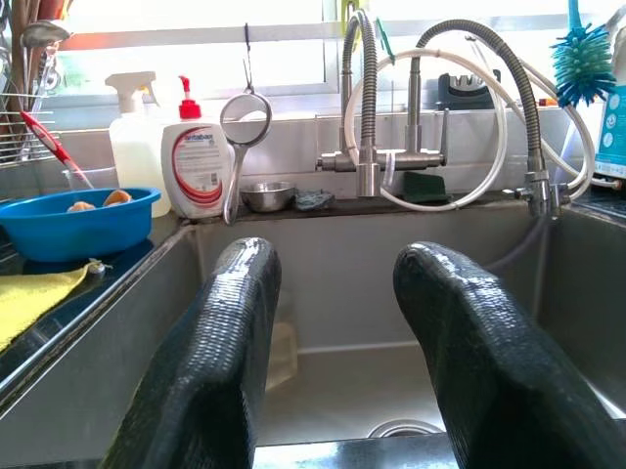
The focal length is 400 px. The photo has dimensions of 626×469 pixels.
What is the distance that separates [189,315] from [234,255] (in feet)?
0.070

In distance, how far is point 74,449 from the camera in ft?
0.812

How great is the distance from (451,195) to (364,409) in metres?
0.317

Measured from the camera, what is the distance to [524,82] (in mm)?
432

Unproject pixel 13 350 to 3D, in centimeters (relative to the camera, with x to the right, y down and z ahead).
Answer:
(-18.3, 7.1, 23.5)

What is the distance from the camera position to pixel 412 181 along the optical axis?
0.601 m

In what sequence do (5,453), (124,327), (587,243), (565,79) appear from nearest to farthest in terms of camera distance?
(5,453)
(124,327)
(565,79)
(587,243)

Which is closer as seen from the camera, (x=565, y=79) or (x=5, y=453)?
(x=5, y=453)

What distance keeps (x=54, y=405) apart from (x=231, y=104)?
1.439ft

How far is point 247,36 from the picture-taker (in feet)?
1.834

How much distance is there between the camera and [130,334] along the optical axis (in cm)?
33.9

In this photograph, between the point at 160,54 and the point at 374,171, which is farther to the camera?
the point at 160,54

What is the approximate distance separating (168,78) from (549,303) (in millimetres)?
627

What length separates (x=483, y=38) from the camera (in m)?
0.462

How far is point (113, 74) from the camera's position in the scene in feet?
1.741

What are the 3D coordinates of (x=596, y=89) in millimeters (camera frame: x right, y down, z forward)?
(306, -157, 430)

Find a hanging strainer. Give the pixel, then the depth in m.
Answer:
(245,122), 0.565 m

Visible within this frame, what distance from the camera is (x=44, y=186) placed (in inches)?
23.21

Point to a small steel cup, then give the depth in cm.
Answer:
(266, 196), 55.2 cm
